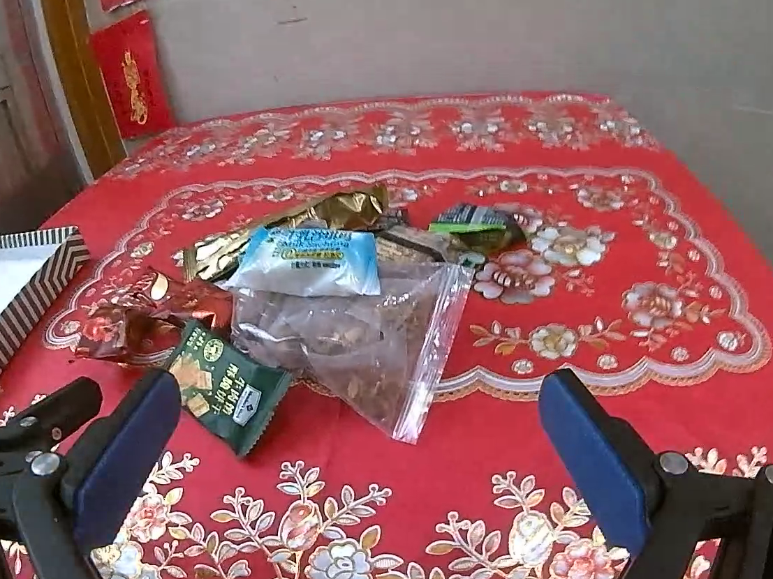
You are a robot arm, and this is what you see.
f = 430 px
Sliding a ruler held flat across the picture from its bottom edge upward, which of the green cracker packet seen at x=223, y=393 or the gold packet seen at x=350, y=211 does the ruler reach first? the green cracker packet
Suppose the striped box seen at x=35, y=290 gets flicked horizontally so it crosses the whole picture before leaving. Does it go right or left? right
Nudging the striped box seen at x=35, y=290 so it sits nearer the image's vertical centre line means moving it which way, left or right? right
Pushing the gold packet seen at x=350, y=211 away from the green cracker packet seen at x=223, y=393: right or left, camera view? right
If the green cracker packet seen at x=223, y=393 and the gold packet seen at x=350, y=211 were accidentally swapped, on which side of the gold packet seen at x=350, y=211 would the green cracker packet seen at x=223, y=393 then be, right or left? right
If they were matching objects, which would take up fewer pixels in this wrist-camera shot, the green cracker packet seen at x=223, y=393 or the gold packet seen at x=350, y=211? the gold packet
